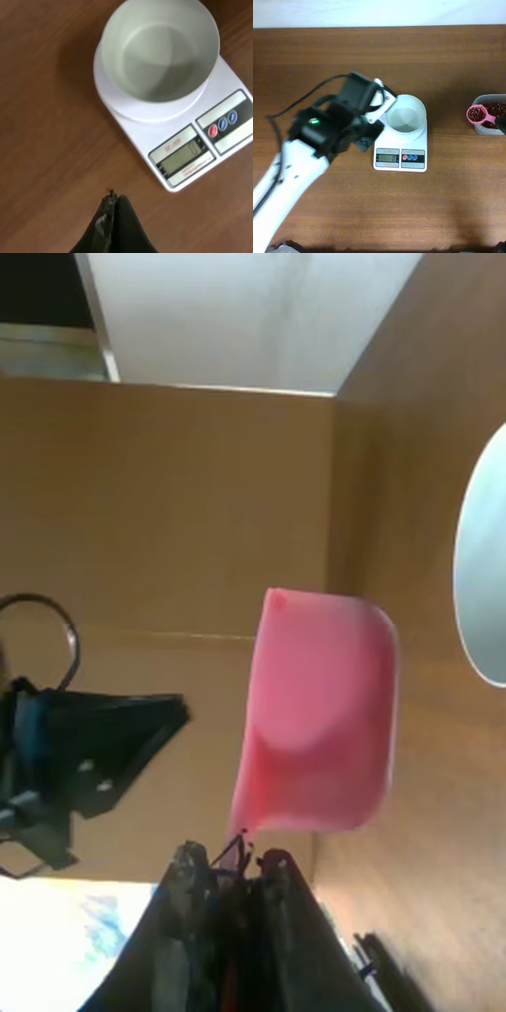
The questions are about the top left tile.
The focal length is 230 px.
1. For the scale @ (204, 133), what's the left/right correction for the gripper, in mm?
right 105 mm
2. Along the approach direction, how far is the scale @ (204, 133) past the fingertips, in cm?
around 18.1 cm
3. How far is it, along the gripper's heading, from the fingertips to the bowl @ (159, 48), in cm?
around 21.9 cm
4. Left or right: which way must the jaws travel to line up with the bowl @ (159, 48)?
right
